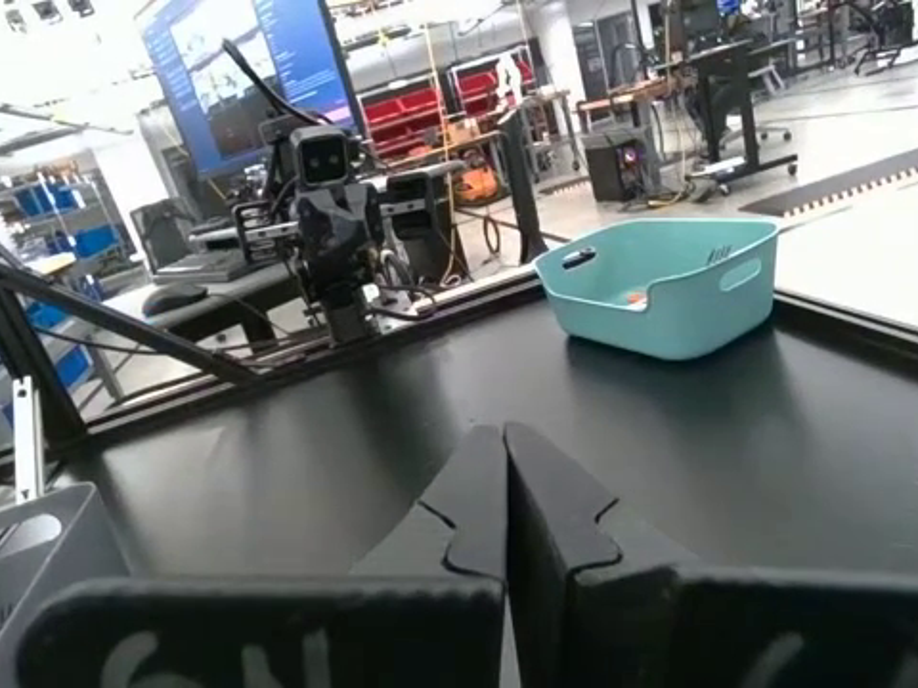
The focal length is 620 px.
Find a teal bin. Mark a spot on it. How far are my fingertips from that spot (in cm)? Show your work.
Where the fingertips would meet: pixel (494, 452), depth ≈ 10.9 cm
Teal bin: pixel (660, 283), depth ≈ 48.0 cm
Forward = object depth - fingertip depth = 48.0 - 10.9 = 37.1 cm
Right of the fingertips ≈ 16.5 cm
Down from the fingertips ≈ -6.8 cm
Straight-line distance = sqrt(forward^2 + right^2 + down^2) = sqrt(37.1^2 + 16.5^2 + (-6.8)^2) = 41.2 cm
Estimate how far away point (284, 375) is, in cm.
75.6
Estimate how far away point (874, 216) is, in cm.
312.5
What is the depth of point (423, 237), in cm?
62.0
